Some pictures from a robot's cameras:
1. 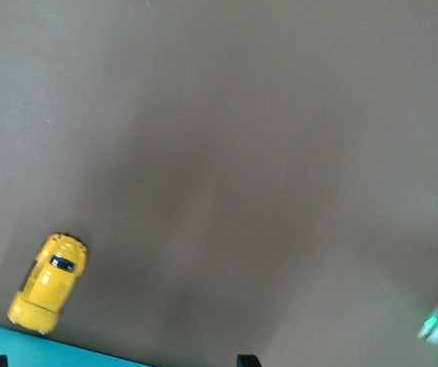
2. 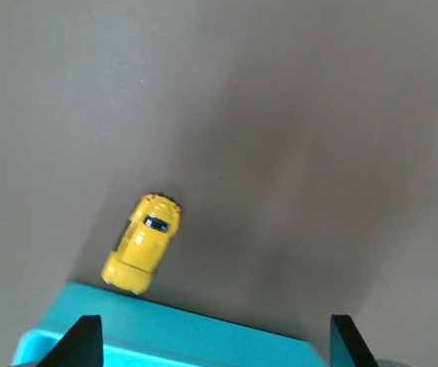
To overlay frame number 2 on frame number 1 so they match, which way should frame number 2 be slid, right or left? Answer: left
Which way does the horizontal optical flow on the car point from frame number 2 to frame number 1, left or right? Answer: left
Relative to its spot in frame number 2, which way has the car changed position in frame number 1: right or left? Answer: left
